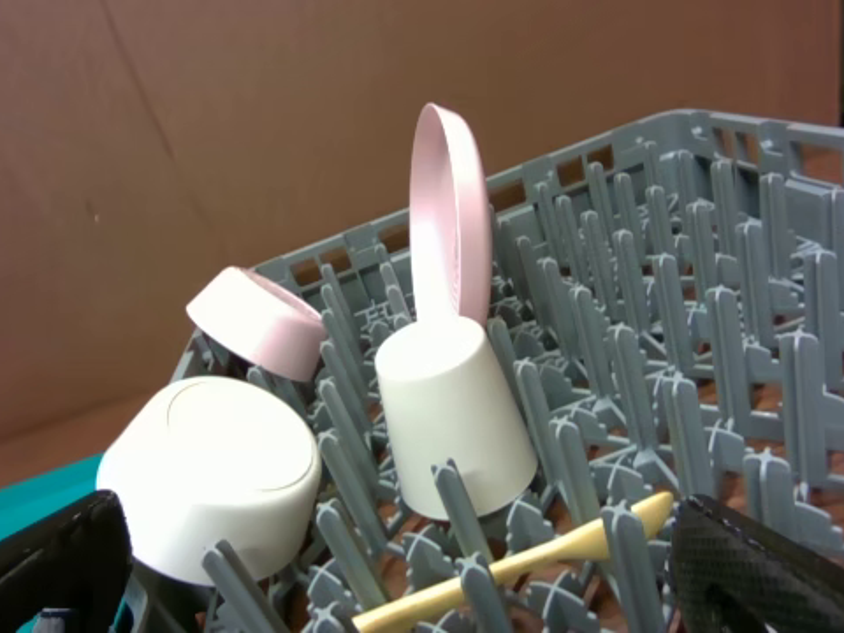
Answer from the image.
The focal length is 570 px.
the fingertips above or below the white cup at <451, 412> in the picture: below
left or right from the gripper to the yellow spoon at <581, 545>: right
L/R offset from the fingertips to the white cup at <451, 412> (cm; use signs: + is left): -2.4
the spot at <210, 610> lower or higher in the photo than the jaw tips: lower
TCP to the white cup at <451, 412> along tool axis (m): 0.154
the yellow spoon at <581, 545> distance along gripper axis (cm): 11.1
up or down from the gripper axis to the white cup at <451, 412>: down
